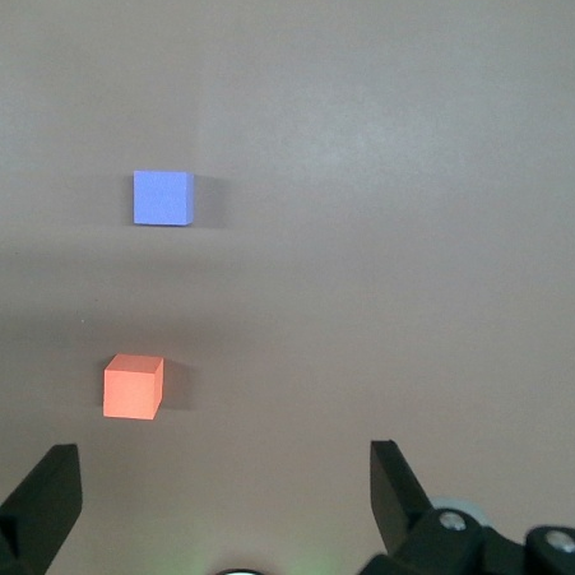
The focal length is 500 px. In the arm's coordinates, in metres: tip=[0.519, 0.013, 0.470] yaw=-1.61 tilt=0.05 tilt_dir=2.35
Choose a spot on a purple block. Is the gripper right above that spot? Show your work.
Purple block: at (163, 199)
Going straight down, the gripper lands at: (258, 261)
Error right in the picture: about -0.105 m
Error up in the picture: about 0.080 m
Picture right, in the arm's axes = (cos(yaw), sin(yaw)) = (cos(-1.61), sin(-1.61)) = (-0.039, -0.999)
Picture up, in the arm's axes = (-sin(yaw), cos(yaw)) = (0.999, -0.039)
Move = error right * picture right + error up * picture up = -0.105 * (-0.039, -0.999) + 0.080 * (0.999, -0.039) = (0.084, 0.102) m
Target = tip + move = (0.519, 0.013) + (0.084, 0.102) = (0.603, 0.115) m
Length of the move = sqrt(0.084^2 + 0.102^2) = 0.132 m
Lined up (within 0.02 m)? 0.132 >= 0.02, so no
